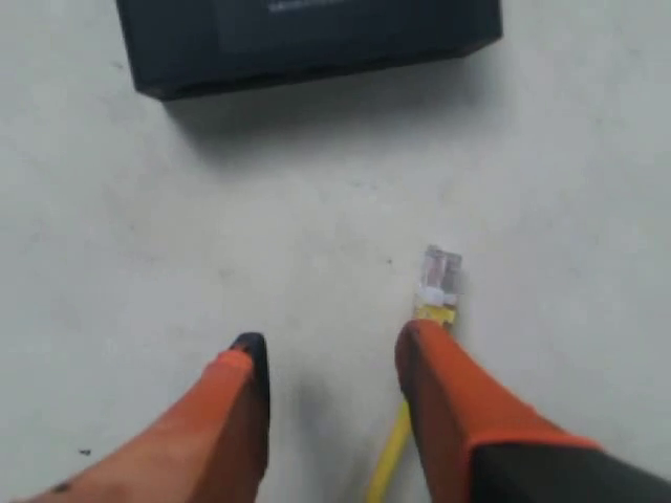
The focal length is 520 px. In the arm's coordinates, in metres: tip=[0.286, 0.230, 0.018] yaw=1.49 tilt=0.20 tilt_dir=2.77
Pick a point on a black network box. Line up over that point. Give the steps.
Black network box: pixel (192, 47)
Where the gripper would land: (331, 327)
Gap right in the picture ≈ -0.034 m
Gap up in the picture ≈ 0.072 m
Picture right, in the arm's axes = (cos(yaw), sin(yaw)) = (cos(1.49), sin(1.49)) = (0.081, 0.997)
Picture up, in the arm's axes = (-sin(yaw), cos(yaw)) = (-0.997, 0.081)
Move = gap right · picture right + gap up · picture up = -0.034 · (0.081, 0.997) + 0.072 · (-0.997, 0.081) = (-0.075, -0.028) m
New position = tip + move = (0.286, 0.230) + (-0.075, -0.028) = (0.211, 0.202) m
Length of the move = √((-0.075)² + (-0.028)²) = 0.080 m
Lined up to begin with (within 0.02 m)? 0.080 ≥ 0.02, so no
